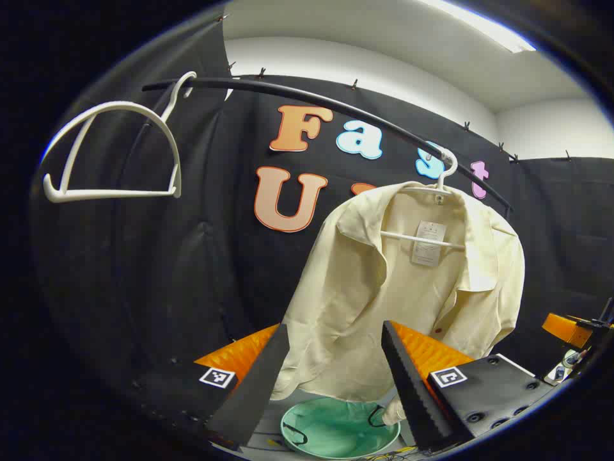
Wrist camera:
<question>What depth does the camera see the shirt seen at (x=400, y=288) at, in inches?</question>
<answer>Roughly 7.8in.</answer>
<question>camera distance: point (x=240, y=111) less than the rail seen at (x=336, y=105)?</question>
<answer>Nope.</answer>
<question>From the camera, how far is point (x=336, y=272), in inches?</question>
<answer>Roughly 8.3in.</answer>
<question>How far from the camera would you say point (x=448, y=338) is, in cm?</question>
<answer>Roughly 13.3cm.</answer>
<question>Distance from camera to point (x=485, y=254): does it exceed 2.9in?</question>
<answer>Yep.</answer>
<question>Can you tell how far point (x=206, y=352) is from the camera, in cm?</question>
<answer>Roughly 67.2cm.</answer>
